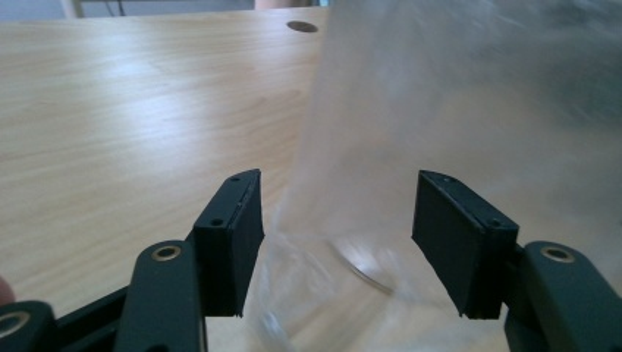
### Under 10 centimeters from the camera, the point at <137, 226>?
No

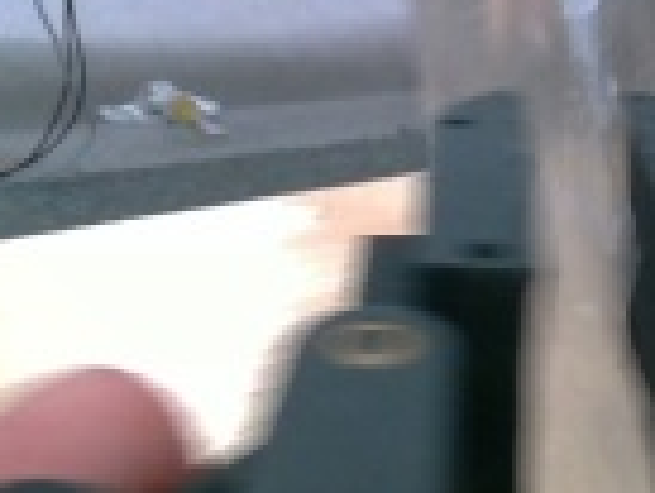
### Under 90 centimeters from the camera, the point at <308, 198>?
Yes

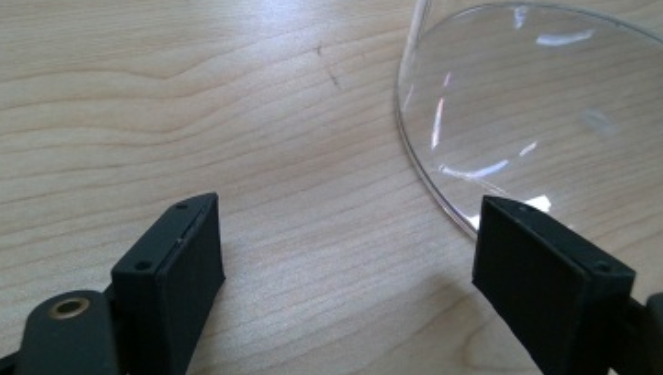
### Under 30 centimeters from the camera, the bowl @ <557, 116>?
Yes

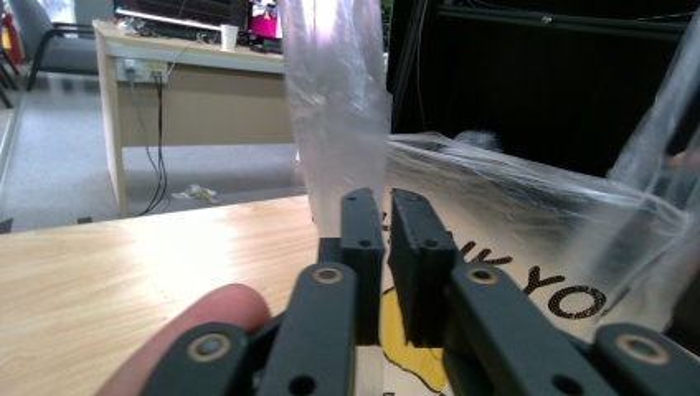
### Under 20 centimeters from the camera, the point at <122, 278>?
No

